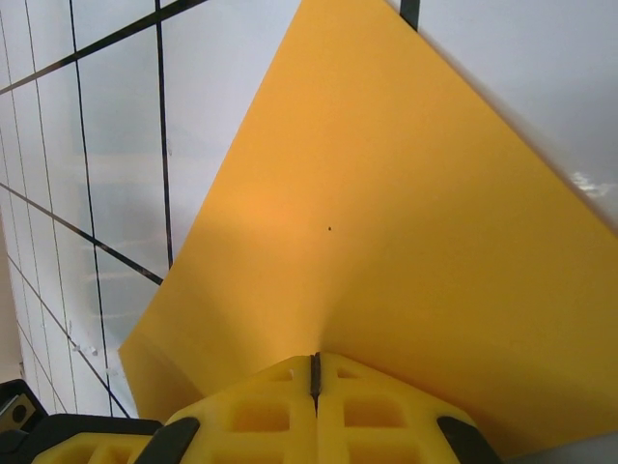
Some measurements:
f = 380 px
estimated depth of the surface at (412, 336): 3.0 inches
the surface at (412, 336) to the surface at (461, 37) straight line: 2.2 inches
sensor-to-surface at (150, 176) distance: 6.0 inches
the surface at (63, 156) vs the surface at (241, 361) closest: the surface at (241, 361)
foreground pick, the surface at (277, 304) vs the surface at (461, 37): the surface at (461, 37)
